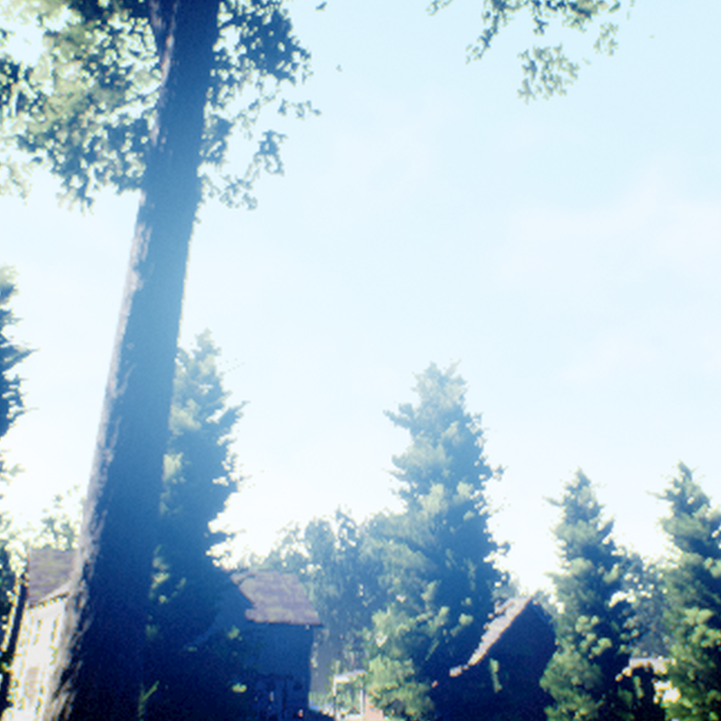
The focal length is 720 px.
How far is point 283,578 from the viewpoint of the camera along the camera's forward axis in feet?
202

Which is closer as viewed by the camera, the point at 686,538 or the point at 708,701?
the point at 708,701

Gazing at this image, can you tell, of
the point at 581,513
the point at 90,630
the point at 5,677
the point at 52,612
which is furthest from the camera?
the point at 5,677

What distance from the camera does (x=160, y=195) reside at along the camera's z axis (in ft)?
22.8

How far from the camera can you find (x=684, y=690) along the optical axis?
30026 millimetres

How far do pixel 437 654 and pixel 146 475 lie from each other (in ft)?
65.0

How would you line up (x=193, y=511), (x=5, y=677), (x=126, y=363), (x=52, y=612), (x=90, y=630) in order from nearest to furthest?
1. (x=90, y=630)
2. (x=126, y=363)
3. (x=193, y=511)
4. (x=52, y=612)
5. (x=5, y=677)

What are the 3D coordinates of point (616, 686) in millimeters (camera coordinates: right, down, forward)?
(9632, 12177, 27092)

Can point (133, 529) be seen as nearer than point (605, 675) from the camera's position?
Yes

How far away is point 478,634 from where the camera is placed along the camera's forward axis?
2308 centimetres

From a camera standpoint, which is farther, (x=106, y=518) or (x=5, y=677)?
(x=5, y=677)

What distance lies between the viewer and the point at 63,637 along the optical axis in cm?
568

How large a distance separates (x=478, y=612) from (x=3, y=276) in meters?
17.3

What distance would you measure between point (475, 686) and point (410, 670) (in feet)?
9.40

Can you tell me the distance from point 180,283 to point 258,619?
52.3 m

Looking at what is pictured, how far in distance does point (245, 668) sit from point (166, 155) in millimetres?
15703

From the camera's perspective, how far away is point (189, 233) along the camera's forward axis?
7.08 meters

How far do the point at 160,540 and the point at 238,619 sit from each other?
2642 cm

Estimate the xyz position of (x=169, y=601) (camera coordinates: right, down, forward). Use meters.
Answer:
(-4.83, 6.05, 18.57)

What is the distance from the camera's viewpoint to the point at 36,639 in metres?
45.4

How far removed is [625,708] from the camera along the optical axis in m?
26.0

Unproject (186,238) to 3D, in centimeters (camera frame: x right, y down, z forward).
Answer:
(-169, -120, 703)

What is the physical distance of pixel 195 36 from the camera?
747cm
